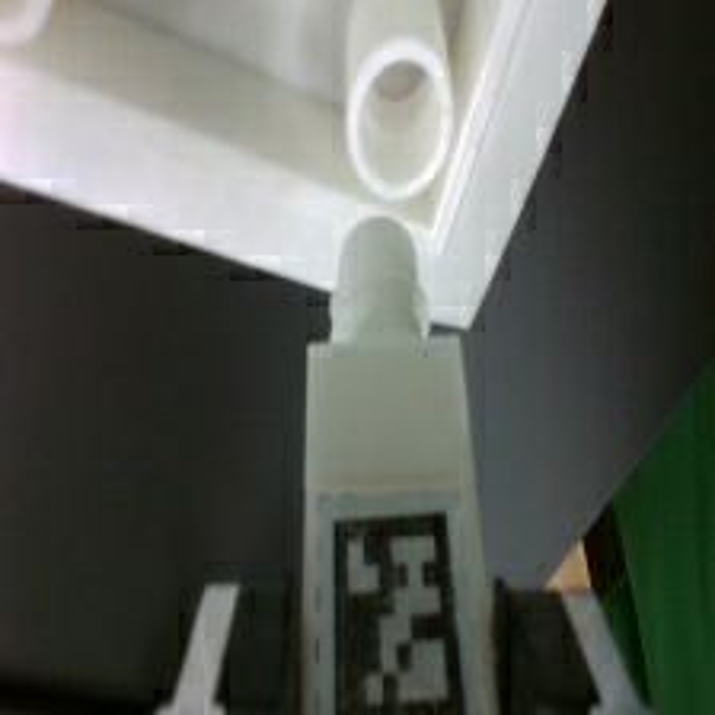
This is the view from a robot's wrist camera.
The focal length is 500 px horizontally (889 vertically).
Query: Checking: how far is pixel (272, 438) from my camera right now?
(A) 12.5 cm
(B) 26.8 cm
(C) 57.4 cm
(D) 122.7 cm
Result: (B) 26.8 cm
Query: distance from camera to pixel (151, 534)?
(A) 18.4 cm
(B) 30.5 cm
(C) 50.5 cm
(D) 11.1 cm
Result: (B) 30.5 cm
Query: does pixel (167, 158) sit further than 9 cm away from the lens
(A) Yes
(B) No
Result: (A) Yes
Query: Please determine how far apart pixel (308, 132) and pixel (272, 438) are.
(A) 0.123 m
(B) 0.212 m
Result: (A) 0.123 m
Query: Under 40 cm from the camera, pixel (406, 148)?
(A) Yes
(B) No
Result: (A) Yes
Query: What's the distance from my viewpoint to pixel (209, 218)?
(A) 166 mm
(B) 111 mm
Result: (A) 166 mm
